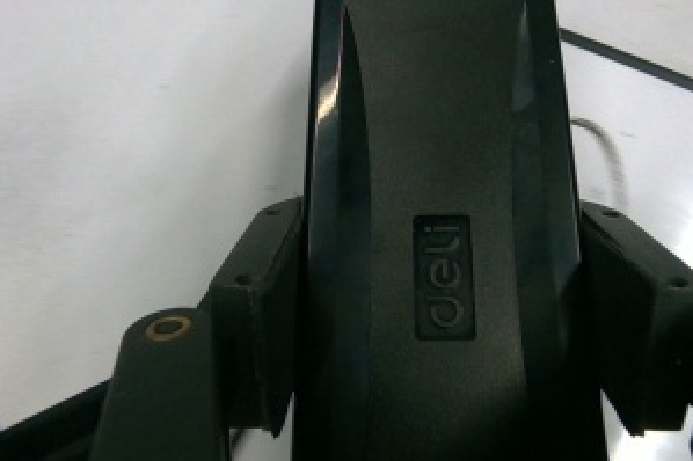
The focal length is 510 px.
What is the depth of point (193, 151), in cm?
13.5
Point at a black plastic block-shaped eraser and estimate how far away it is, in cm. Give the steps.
Location: (439, 239)
Endpoints: (307, 227), (575, 227)
Apparent size = 575 - 307 = 268 px
Actual size ≈ 4.2 cm
Distance from the camera = focal length * actual size / apparent size = 510 * 4.2 / 268 = 8.0 cm
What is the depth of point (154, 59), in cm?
14.4
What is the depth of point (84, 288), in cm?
12.7
